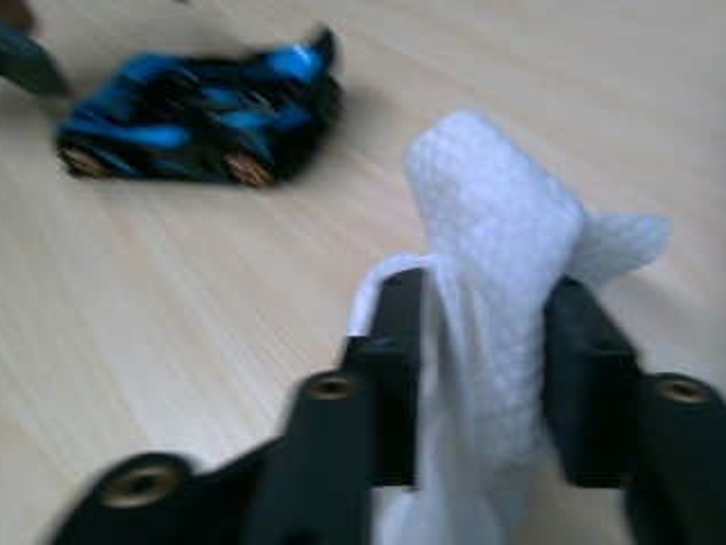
> Because of the wipe, which side of the frame is the safe lane, right or left?
left
> Splitting the picture with one vertical line so the wipe and the car land on different sides, which side gets the wipe: right or left?
right
> From the viewpoint of someone looking back toward the camera, is the car on their left or right?
right
> Treating the image as a 2D array with row 0 at the bottom, is the wipe in a higher-numbered row than the car?
no
